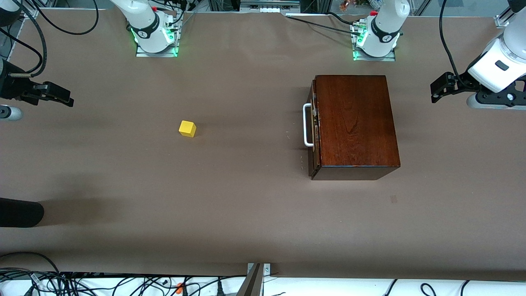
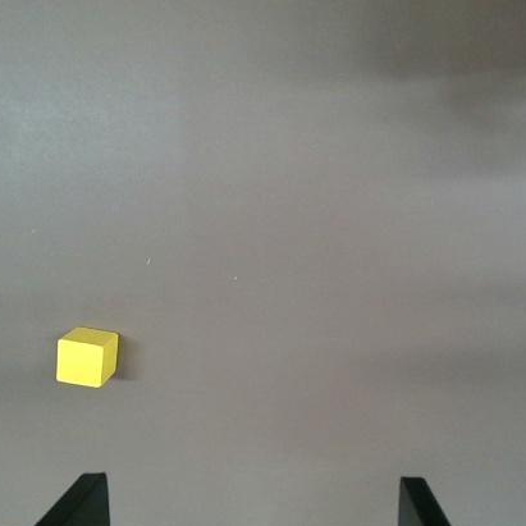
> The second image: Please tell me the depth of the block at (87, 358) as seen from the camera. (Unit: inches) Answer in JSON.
{"value_in": 20.9}
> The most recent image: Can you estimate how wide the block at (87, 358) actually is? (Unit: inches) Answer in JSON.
{"value_in": 2.5}
